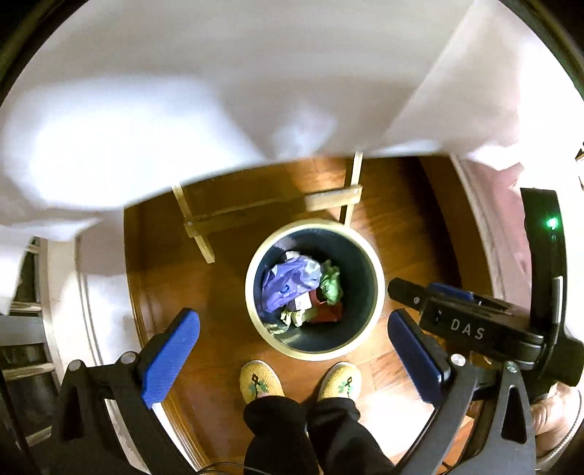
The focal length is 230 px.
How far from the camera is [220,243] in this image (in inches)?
23.84

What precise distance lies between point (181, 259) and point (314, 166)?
495mm

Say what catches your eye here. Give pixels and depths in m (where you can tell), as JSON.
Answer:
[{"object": "purple plastic wrapper", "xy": [285, 287], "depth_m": 0.438}, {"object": "crumpled green paper", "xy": [330, 283], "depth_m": 0.475}, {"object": "crossbar", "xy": [270, 210], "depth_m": 0.484}, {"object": "white cloth", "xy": [219, 91]}, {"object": "round bin", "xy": [380, 292], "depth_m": 0.367}]

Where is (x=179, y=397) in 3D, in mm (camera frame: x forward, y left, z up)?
(503, 336, -454)

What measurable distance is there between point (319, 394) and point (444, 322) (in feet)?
1.859

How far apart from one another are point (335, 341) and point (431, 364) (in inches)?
13.71

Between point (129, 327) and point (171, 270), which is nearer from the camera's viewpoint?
point (129, 327)

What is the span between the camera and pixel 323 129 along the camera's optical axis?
0.081 metres

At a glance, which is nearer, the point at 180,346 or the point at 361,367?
the point at 180,346

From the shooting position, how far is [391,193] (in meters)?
0.700

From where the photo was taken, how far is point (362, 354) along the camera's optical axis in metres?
0.577

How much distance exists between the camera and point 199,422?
1.615ft

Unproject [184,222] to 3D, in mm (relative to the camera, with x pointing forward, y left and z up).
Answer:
(439, 227, 51)

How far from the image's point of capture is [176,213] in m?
0.608

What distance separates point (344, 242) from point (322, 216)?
24.9 cm

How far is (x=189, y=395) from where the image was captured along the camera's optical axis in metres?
0.509

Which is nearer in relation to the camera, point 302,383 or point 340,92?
point 340,92

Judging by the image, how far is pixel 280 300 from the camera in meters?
0.439
